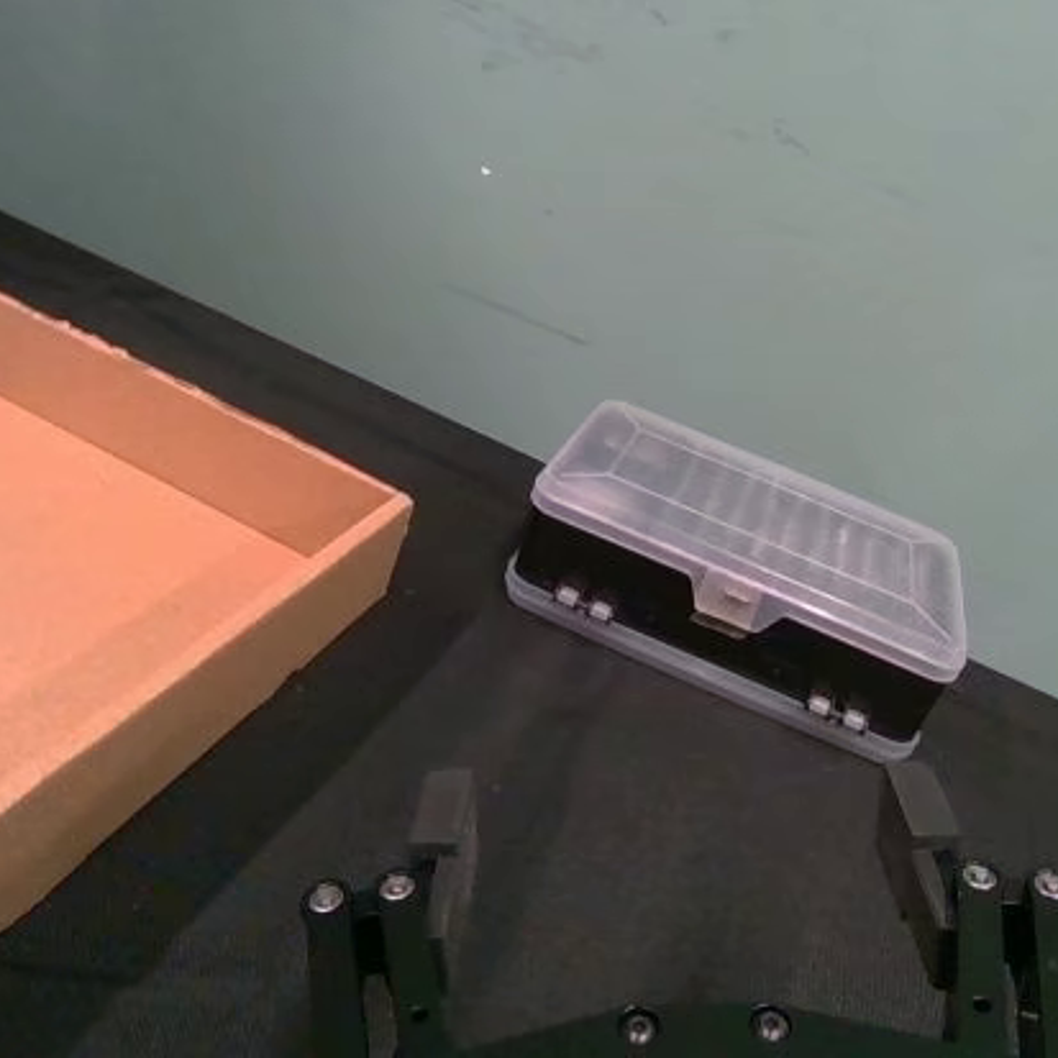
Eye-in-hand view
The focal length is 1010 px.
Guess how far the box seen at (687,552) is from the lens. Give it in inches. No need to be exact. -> 13 inches
